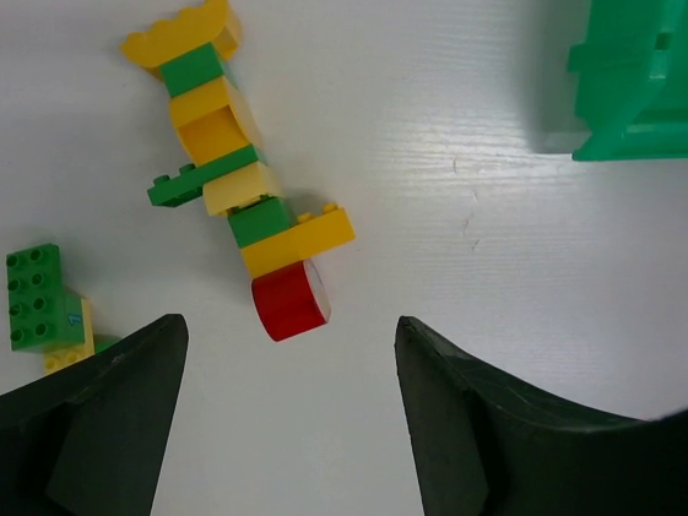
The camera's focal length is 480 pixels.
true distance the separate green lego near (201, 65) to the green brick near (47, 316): 18cm
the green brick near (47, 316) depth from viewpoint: 29cm
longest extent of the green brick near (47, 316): 7cm
